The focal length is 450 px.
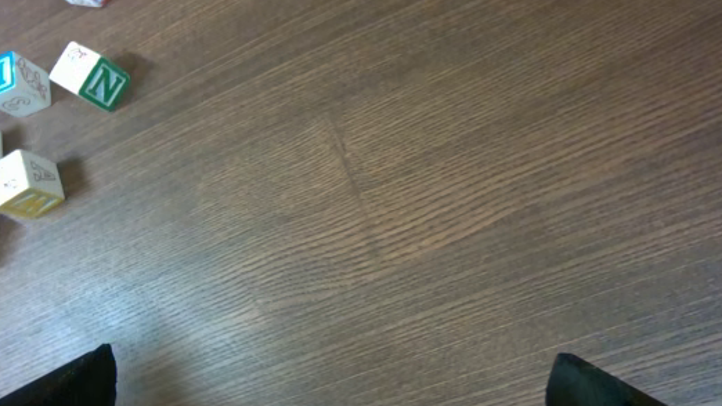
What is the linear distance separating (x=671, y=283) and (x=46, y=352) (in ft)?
1.154

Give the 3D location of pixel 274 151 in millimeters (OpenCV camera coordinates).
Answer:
(-53, -31, 271)

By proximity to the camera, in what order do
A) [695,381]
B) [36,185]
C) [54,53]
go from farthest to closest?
1. [54,53]
2. [36,185]
3. [695,381]

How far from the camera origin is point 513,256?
23.1 cm

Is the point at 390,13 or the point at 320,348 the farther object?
the point at 390,13

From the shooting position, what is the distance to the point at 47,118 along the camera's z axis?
31.3 cm

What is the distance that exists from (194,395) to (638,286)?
23.6cm

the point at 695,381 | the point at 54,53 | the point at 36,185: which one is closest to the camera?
the point at 695,381

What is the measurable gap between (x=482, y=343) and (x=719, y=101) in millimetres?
167

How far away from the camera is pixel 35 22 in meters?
0.339

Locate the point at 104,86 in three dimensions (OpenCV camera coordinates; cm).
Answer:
(-17.2, -7.9, 29.0)

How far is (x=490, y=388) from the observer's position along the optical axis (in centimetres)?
21.9

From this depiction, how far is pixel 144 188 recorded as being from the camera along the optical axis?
11.11 inches

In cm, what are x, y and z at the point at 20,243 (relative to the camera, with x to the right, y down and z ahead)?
(-23.5, 2.8, 29.1)

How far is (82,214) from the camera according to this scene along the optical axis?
0.287 meters

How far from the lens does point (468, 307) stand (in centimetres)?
22.9

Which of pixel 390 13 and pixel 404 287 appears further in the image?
pixel 390 13

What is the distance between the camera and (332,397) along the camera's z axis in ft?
0.757

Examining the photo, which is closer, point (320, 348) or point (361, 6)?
point (320, 348)

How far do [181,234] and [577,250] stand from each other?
221 mm

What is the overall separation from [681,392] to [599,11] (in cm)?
19.5

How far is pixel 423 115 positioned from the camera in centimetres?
25.8
